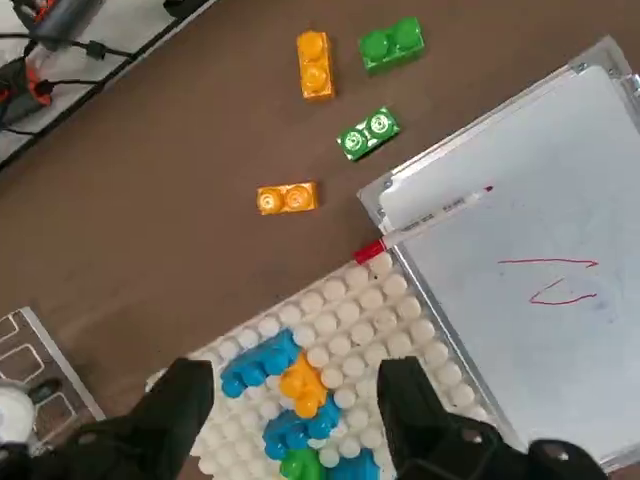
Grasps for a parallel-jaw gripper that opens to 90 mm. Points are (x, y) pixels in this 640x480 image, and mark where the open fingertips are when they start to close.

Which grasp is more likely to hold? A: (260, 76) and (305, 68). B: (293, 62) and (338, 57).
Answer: B

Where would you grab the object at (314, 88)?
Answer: [[293, 73], [340, 66]]

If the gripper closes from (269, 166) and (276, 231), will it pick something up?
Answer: Yes

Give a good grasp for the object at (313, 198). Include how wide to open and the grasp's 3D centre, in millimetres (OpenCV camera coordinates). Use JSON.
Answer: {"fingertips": [[287, 175], [292, 219]], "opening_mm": 51, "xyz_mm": [-38, -54, 451]}

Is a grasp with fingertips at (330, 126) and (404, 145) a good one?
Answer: Yes

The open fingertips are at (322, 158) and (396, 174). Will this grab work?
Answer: No

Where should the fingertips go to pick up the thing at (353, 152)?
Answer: [[356, 116], [379, 155]]

